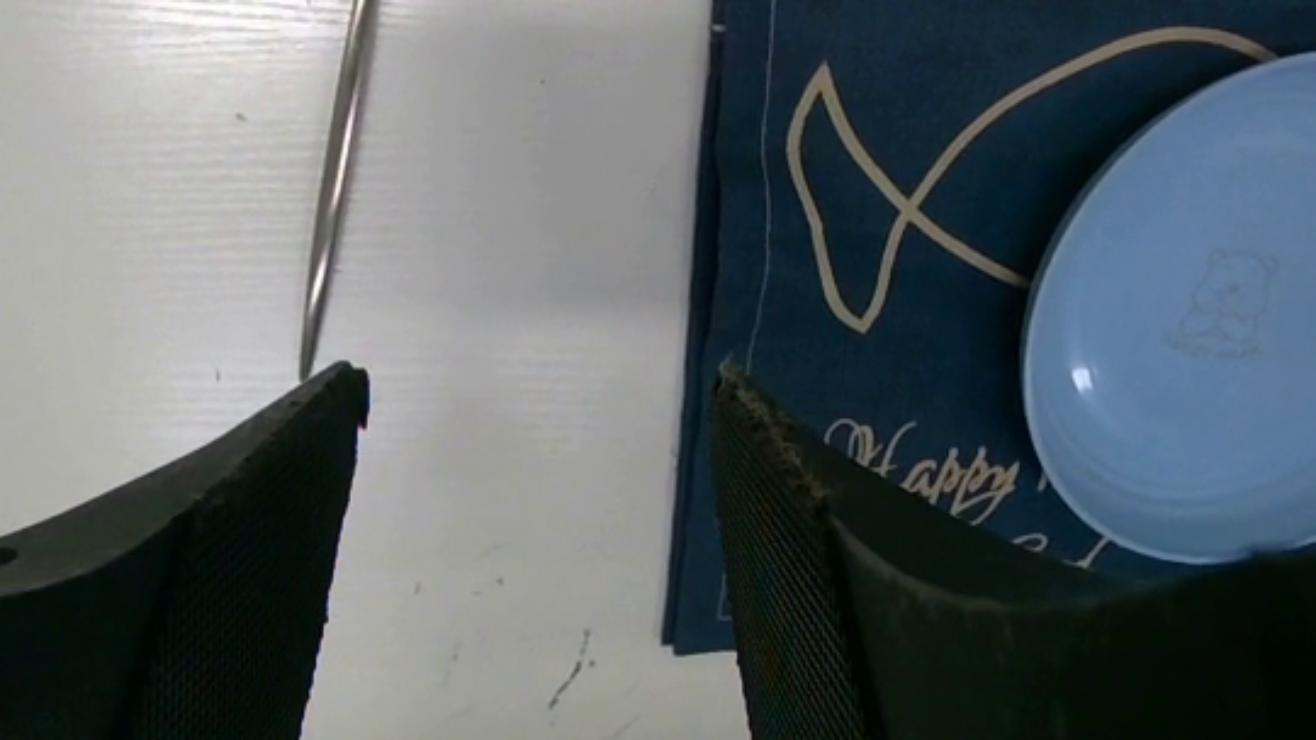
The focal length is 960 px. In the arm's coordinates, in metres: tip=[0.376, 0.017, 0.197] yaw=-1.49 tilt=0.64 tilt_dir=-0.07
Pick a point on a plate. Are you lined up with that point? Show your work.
Plate: at (1185, 322)
Where the gripper would land if it went straight down: (493, 184)
Error right in the picture ≈ 0.266 m
Error up in the picture ≈ -0.057 m
Picture right, in the arm's axes = (cos(yaw), sin(yaw)) = (cos(-1.49), sin(-1.49)) = (0.081, -0.997)
Picture up, in the arm's axes = (-sin(yaw), cos(yaw)) = (0.997, 0.081)
Move = error right × picture right + error up × picture up = 0.266 × (0.081, -0.997) + (-0.057) × (0.997, 0.081) = (-0.035, -0.270) m
Goal = tip + move = (0.376, 0.017) + (-0.035, -0.270) = (0.341, -0.253) m
Distance to move = √((-0.035)² + (-0.270)²) = 0.272 m
Lined up (within 0.02 m)? 0.272 ≥ 0.02, so no
